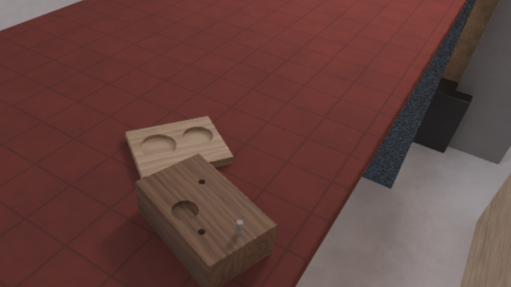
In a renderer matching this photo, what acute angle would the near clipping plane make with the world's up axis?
About 38°
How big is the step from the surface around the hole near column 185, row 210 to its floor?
About 0.5cm
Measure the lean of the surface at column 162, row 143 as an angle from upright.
About 89°
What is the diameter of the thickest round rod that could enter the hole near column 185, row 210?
About 2.2cm
